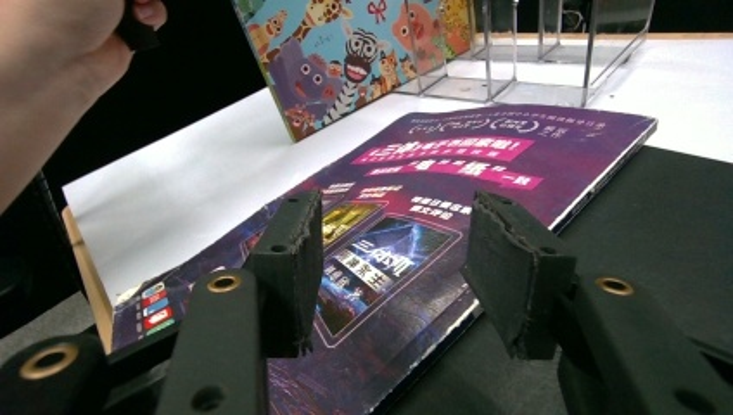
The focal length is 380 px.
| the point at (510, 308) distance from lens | 3.1 inches. |
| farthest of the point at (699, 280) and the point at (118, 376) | The point at (699, 280). |
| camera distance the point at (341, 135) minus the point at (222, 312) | 12.1 inches. |
